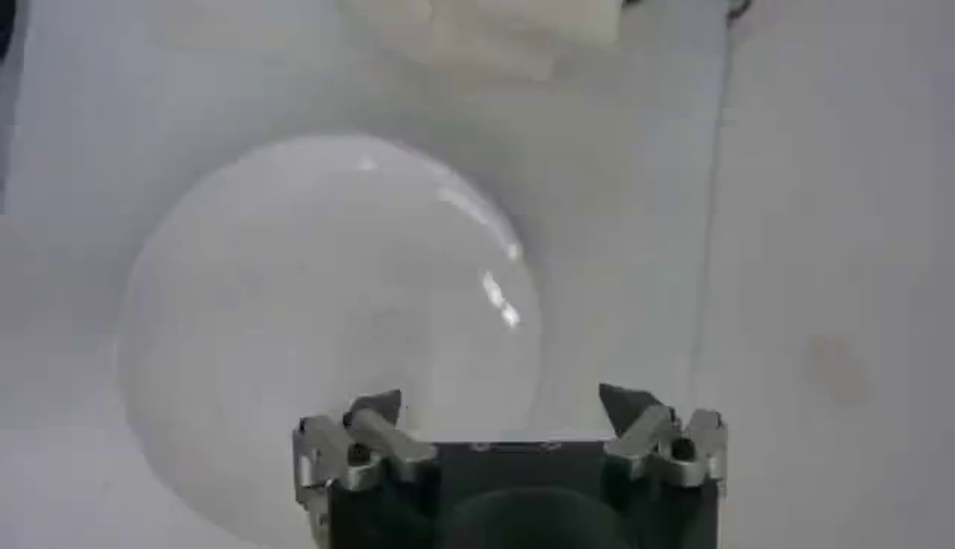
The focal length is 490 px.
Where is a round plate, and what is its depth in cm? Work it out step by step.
Pixel: (330, 282)
Edge pixels: (135, 432), (504, 221)
Span in the image = sqrt((504 - 135)^2 + (432 - 221)^2) = 425 px
Physical span: about 30.5 cm
Distance from the camera = focal length * physical span / span in the image = 490 * 30.5 / 425 = 35.2 cm
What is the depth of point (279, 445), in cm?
36.3
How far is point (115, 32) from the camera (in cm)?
33.3
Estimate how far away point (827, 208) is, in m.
0.395
